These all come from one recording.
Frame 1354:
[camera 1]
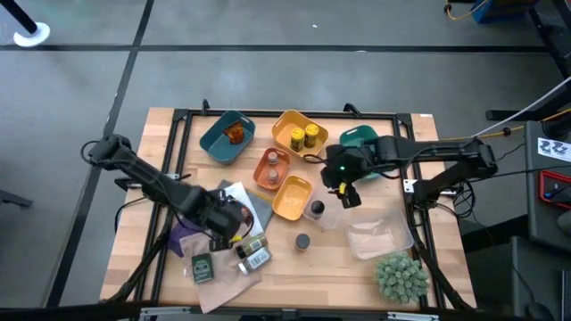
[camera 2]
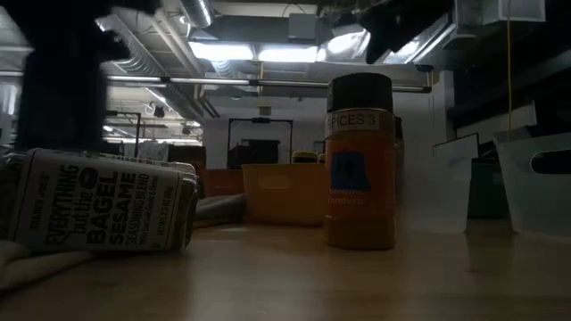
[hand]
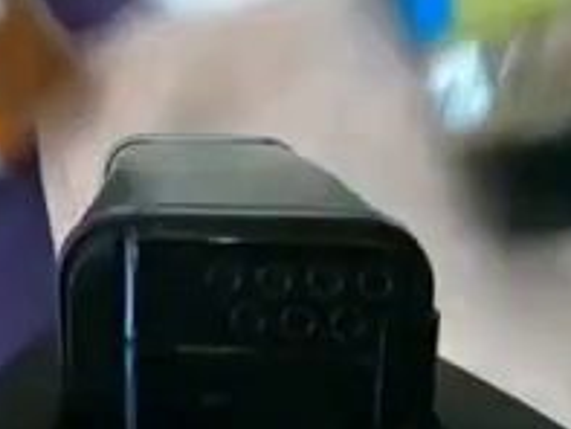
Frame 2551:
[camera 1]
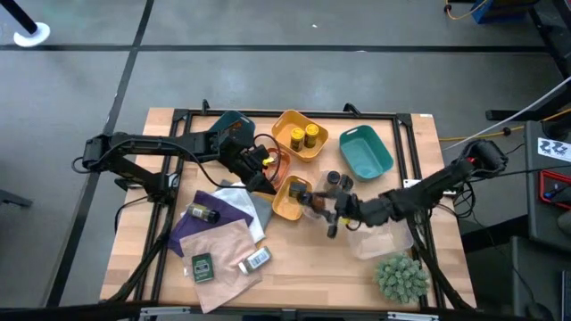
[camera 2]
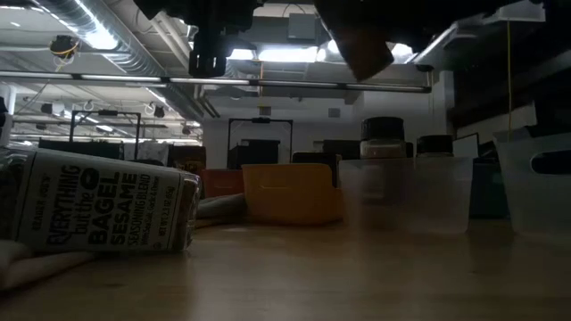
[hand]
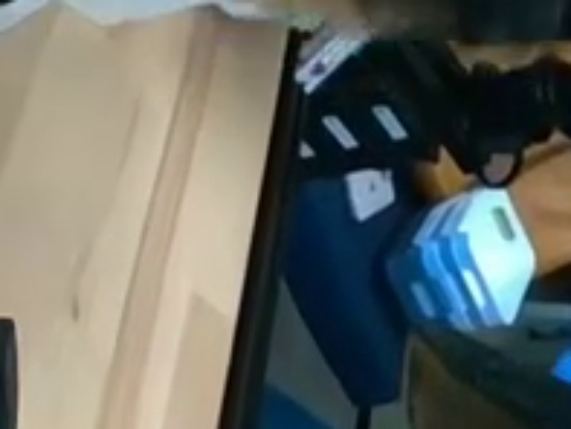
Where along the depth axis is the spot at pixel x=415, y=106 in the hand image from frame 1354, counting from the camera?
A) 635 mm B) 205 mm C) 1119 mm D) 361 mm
B
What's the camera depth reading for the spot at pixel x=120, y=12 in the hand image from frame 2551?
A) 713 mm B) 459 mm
B
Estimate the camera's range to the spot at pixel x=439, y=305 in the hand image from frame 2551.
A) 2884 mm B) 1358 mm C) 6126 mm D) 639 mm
B
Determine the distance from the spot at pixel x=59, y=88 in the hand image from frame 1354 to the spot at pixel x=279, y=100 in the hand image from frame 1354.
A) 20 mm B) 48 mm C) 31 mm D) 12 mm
B
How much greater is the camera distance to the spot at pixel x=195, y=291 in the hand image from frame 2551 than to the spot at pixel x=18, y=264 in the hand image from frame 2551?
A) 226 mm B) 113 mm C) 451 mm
B
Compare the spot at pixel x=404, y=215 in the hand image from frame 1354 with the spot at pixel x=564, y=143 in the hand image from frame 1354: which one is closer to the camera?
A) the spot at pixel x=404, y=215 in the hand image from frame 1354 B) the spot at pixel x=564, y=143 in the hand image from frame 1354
B
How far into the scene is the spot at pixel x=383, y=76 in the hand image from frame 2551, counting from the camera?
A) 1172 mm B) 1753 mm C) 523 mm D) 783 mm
D
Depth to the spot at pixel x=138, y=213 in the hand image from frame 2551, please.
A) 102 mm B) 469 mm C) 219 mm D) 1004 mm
B
